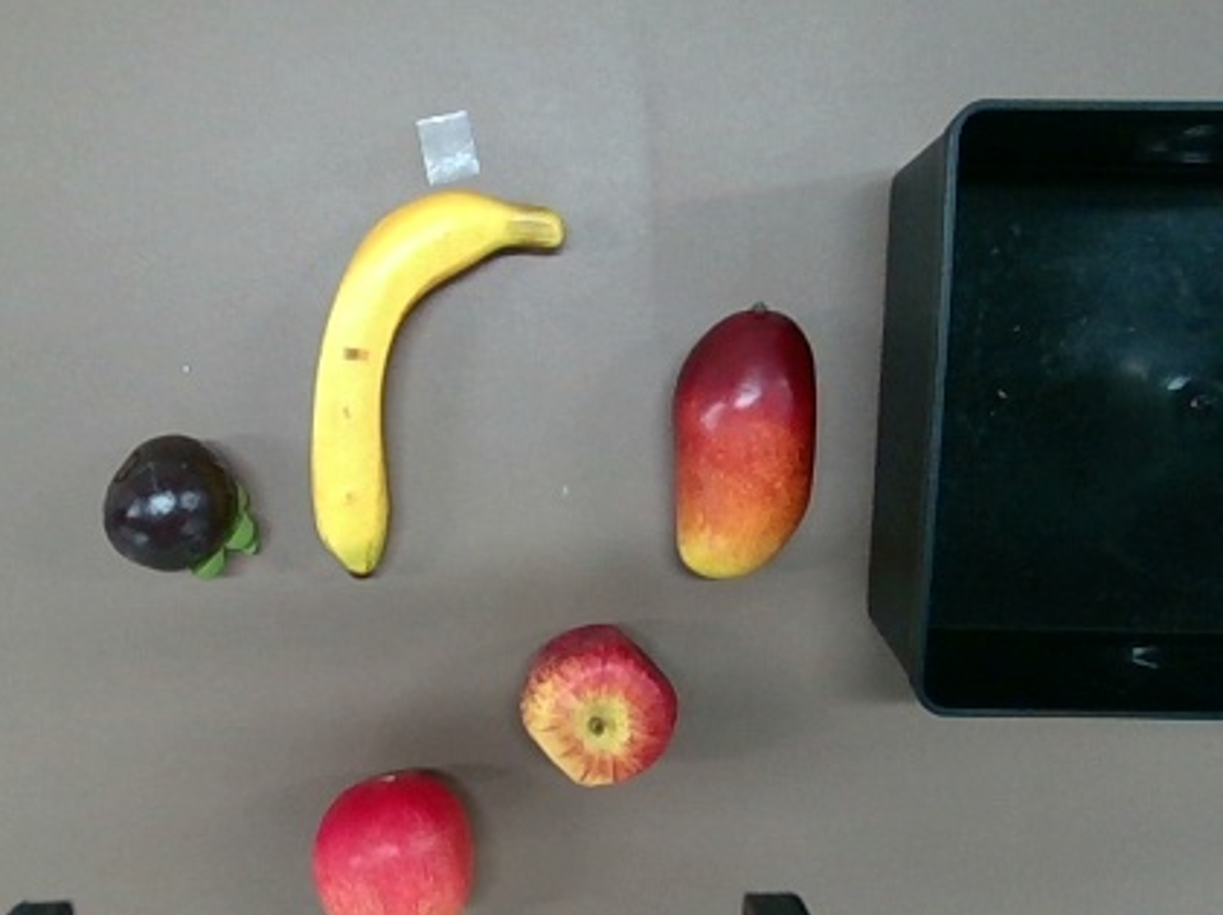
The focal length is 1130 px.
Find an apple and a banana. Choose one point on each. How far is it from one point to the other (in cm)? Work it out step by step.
Apple: pixel (599, 704), depth ≈ 50.1 cm
Banana: pixel (443, 230), depth ≈ 50.0 cm
Offset across the image ≈ 22.2 cm
Depth offset = 50.1 - 50.0 = 0.1 cm
Total distance = sqrt(offset across the image^2 + depth offset^2) = sqrt(22.2^2 + 0.1^2) = 22.2 cm
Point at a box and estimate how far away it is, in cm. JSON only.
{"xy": [1140, 469], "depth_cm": 53.3}
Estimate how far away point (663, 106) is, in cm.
51.7
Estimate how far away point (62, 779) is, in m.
0.576
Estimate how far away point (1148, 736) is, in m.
0.553
